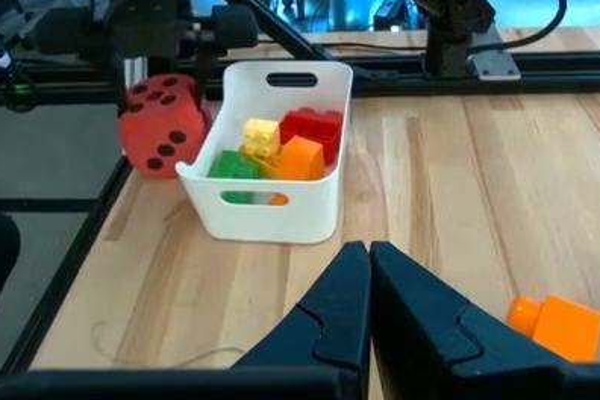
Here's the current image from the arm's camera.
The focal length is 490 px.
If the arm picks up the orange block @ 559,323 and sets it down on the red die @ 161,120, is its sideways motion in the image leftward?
yes
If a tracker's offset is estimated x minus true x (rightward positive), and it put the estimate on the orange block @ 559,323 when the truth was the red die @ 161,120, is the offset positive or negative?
positive
